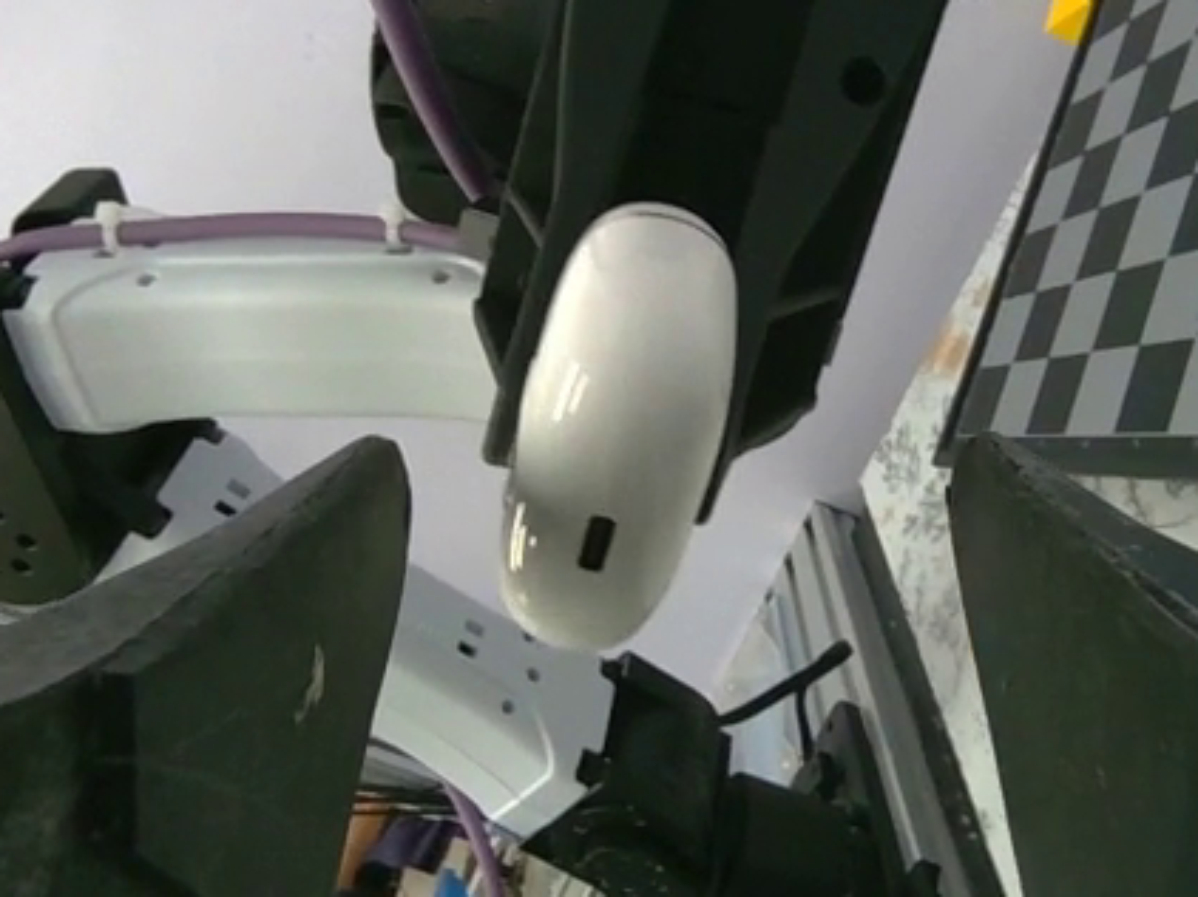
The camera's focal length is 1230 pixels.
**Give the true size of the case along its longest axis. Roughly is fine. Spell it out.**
six centimetres

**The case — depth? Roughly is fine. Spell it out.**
fourteen centimetres

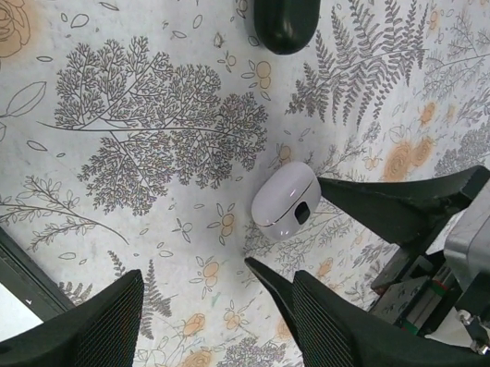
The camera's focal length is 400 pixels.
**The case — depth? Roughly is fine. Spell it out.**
twenty-six centimetres

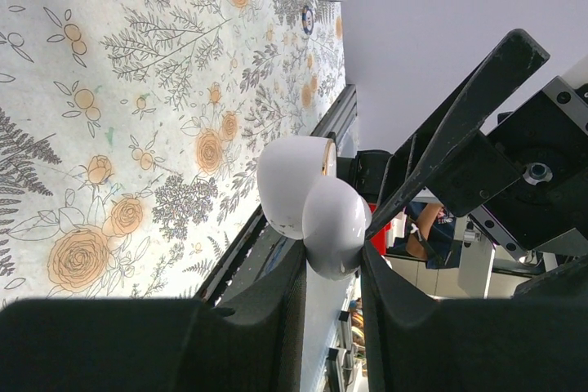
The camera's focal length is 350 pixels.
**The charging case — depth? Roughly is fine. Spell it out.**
twelve centimetres

